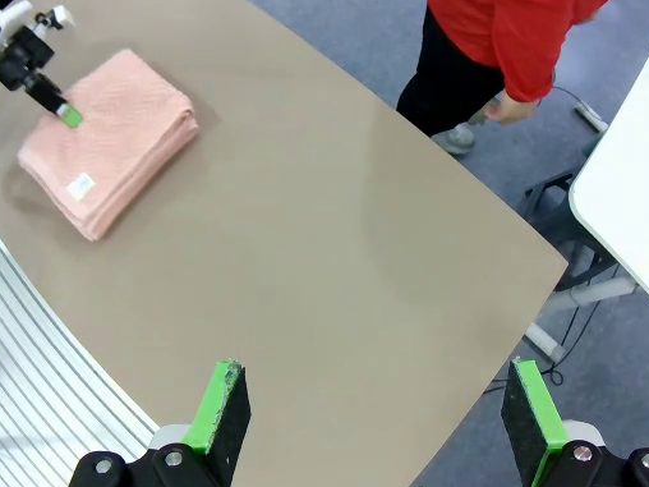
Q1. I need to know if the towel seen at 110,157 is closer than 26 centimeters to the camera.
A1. no

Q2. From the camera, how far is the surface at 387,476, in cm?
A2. about 59.0 centimeters

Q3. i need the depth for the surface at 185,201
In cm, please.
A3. about 67.0 centimeters

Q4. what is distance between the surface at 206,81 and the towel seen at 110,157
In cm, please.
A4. about 21.1 centimeters

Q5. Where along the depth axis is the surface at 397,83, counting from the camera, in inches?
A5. about 68.9 inches

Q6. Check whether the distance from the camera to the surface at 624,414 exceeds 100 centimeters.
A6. yes

